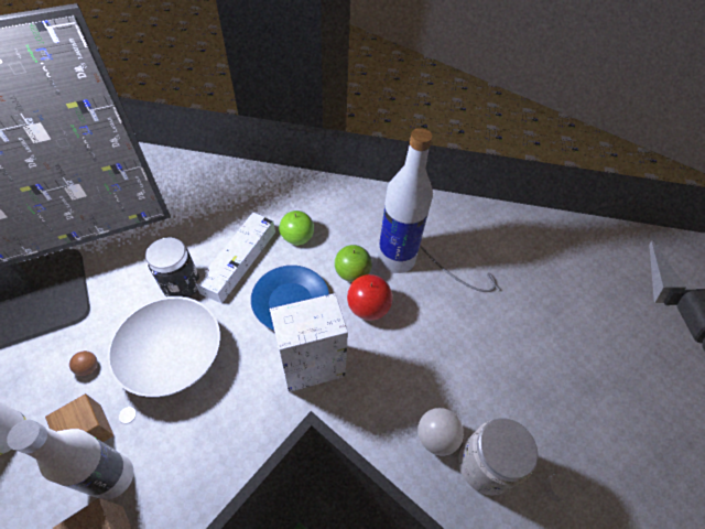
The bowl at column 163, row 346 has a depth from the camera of 76.8 centimeters.
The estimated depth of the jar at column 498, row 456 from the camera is 58.9 centimeters.
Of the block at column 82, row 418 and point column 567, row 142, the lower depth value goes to the block at column 82, row 418.
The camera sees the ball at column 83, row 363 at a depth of 71.2 centimeters.
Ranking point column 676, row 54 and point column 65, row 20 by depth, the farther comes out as point column 676, row 54.
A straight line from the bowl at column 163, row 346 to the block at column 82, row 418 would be 16.0 centimeters long.
